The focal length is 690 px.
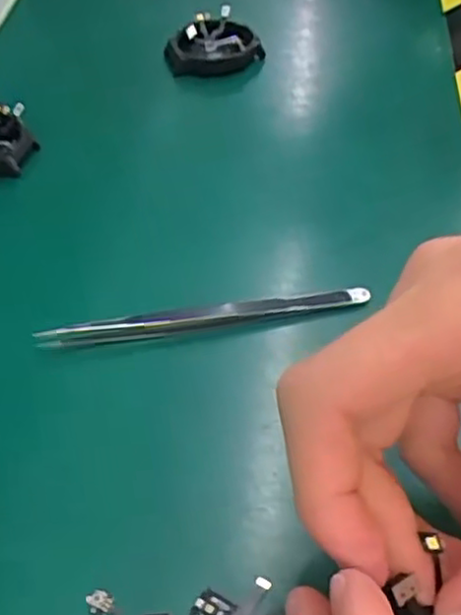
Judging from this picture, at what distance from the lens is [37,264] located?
64.7 cm

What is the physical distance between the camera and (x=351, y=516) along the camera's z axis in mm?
145

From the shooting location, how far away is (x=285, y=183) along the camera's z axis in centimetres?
67.1

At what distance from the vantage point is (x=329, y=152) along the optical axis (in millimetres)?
656

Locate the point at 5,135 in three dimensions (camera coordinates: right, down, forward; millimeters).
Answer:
(-119, -88, 380)

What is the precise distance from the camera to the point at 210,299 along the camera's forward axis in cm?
72.6

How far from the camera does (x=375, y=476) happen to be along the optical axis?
0.536 ft

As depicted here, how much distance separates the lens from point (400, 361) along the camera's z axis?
142mm

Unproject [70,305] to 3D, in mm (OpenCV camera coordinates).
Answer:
(-158, 0, 683)

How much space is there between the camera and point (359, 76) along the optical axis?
1.972ft

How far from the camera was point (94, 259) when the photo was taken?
66.8 cm

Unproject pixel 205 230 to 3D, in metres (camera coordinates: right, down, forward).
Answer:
(-0.025, -0.070, 0.683)
